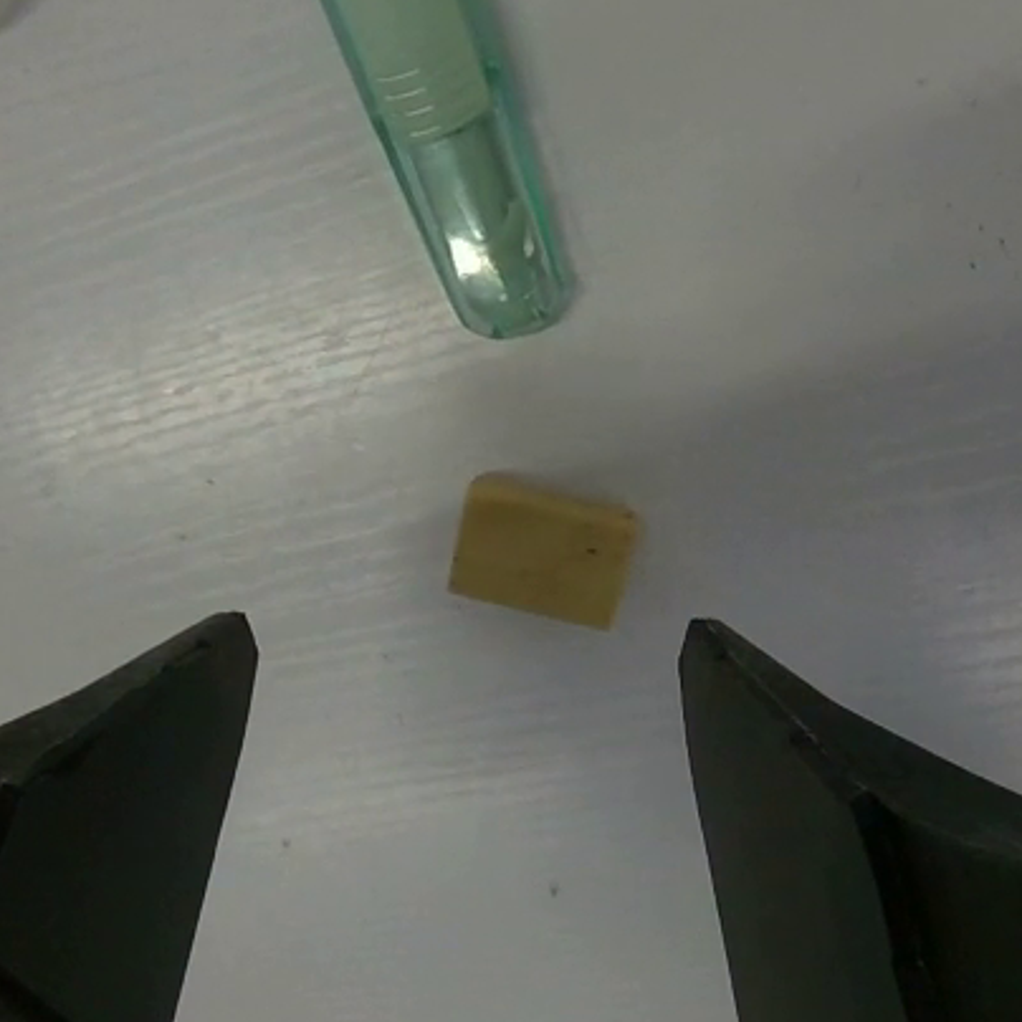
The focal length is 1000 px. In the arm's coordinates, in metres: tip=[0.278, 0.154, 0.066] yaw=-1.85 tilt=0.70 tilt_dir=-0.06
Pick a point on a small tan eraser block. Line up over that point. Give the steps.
Small tan eraser block: at (542, 550)
Where the gripper would land: (509, 577)
Error right in the image: about 0.006 m
Error up in the image: about 0.005 m
Image right, in the arm's axes = (cos(yaw), sin(yaw)) = (cos(-1.85), sin(-1.85)) = (-0.276, -0.961)
Image up, in the arm's axes = (-sin(yaw), cos(yaw)) = (0.961, -0.276)
Move = error right * image right + error up * image up = 0.006 * (-0.276, -0.961) + 0.005 * (0.961, -0.276) = (0.003, -0.007) m
Target = tip + move = (0.278, 0.154) + (0.003, -0.007) = (0.281, 0.147) m
Distance to move = sqrt(0.003^2 + (-0.007)^2) = 0.008 m
Lined up to begin with (within 0.02 m)? 0.008 < 0.02, so yes
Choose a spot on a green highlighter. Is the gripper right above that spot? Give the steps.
Green highlighter: at (433, 120)
Where the gripper would land: (509, 577)
Error right in the image: about -0.013 m
Error up in the image: about 0.082 m
Image right, in the arm's axes = (cos(yaw), sin(yaw)) = (cos(-1.85), sin(-1.85)) = (-0.276, -0.961)
Image up, in the arm's axes = (-sin(yaw), cos(yaw)) = (0.961, -0.276)
Move = error right * image right + error up * image up = -0.013 * (-0.276, -0.961) + 0.082 * (0.961, -0.276) = (0.082, -0.010) m
Target = tip + move = (0.278, 0.154) + (0.082, -0.010) = (0.360, 0.144) m
Distance to move = sqrt(0.082^2 + (-0.010)^2) = 0.083 m
Lined up (within 0.02 m)? 0.083 >= 0.02, so no
